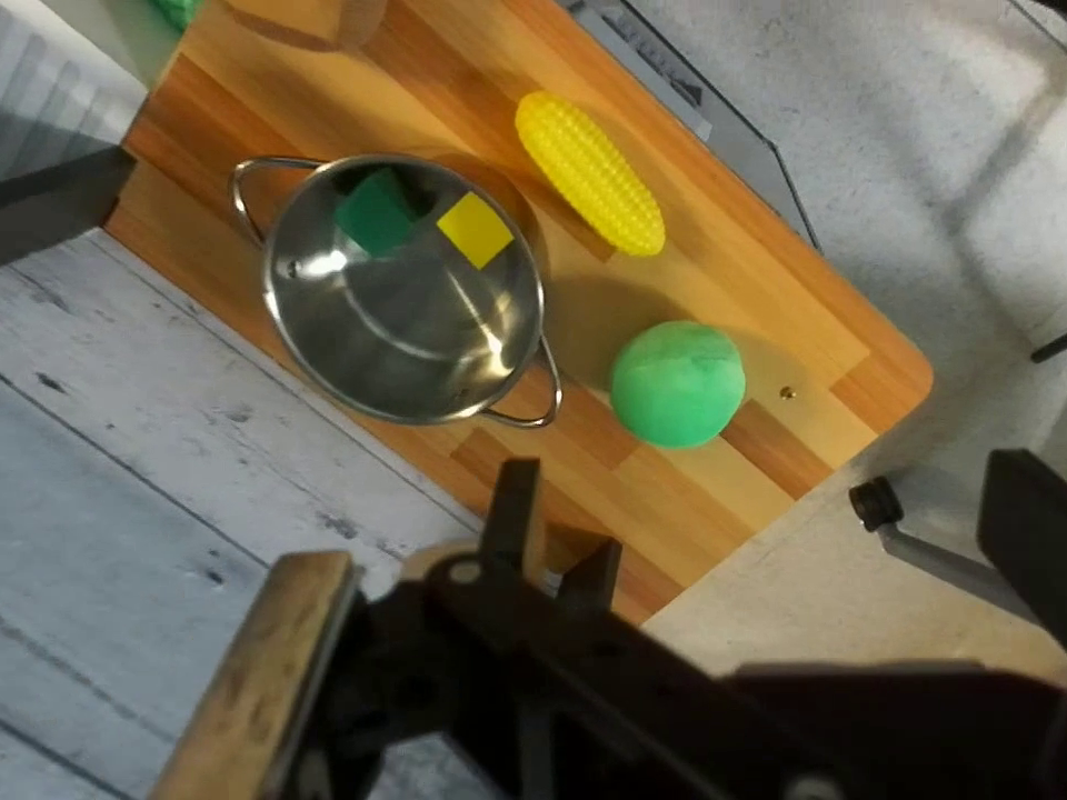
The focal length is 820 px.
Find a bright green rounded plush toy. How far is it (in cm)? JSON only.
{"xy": [679, 383], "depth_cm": 36.9}
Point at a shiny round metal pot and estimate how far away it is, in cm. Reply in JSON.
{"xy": [394, 332], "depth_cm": 43.3}
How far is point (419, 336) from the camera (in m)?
0.434
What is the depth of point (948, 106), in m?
0.962
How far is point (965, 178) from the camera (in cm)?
99.7
